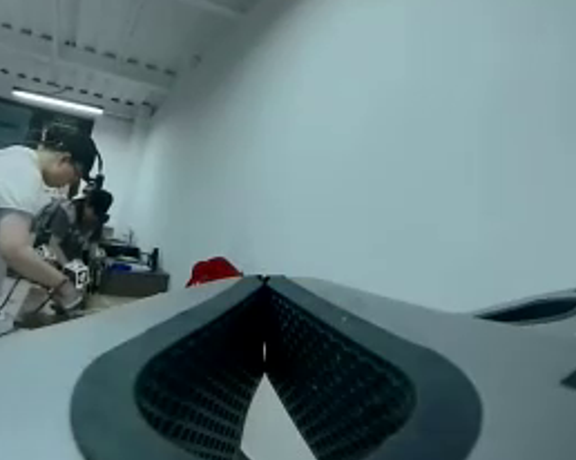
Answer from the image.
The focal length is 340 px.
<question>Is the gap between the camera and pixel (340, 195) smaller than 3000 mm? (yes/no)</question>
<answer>Yes</answer>
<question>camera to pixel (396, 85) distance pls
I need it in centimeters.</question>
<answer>About 106.7 cm from the camera.</answer>
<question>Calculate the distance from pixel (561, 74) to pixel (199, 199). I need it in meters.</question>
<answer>Around 2.289 m, point to point.</answer>
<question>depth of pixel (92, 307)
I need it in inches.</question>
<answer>Estimated at 59.6 in.</answer>
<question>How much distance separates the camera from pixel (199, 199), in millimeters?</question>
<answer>It's about 2502 mm away.</answer>
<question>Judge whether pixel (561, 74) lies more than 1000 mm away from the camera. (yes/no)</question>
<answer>No</answer>
